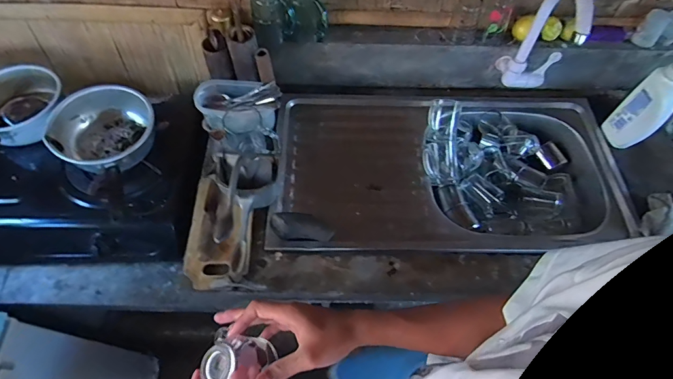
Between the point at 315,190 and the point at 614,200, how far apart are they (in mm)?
628

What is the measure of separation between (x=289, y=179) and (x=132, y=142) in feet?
1.138

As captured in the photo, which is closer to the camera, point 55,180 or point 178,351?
point 55,180

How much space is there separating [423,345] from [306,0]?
67.6cm

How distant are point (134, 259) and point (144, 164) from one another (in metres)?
0.201

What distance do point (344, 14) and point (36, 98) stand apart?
0.736 metres

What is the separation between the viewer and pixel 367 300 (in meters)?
0.699

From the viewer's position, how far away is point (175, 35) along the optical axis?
90.0 centimetres

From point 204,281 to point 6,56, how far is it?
2.557ft

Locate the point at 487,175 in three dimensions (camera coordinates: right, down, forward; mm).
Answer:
(356, -33, 905)

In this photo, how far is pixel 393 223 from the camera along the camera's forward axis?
760 millimetres

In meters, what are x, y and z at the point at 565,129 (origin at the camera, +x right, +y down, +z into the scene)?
(0.549, -0.145, 0.923)

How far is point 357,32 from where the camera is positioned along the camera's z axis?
88.2cm

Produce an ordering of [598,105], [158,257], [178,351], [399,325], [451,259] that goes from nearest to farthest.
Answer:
[399,325] → [451,259] → [158,257] → [598,105] → [178,351]

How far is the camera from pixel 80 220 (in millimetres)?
775

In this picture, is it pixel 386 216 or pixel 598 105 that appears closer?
pixel 386 216

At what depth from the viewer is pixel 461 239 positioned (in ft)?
2.486

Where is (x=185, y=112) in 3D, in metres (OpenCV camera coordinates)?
(-0.389, -0.197, 0.990)

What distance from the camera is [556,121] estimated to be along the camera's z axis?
931 mm

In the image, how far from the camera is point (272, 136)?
2.479ft

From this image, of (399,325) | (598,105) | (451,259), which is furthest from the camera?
(598,105)

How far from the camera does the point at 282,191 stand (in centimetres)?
80.2

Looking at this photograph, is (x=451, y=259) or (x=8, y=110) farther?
(x=8, y=110)
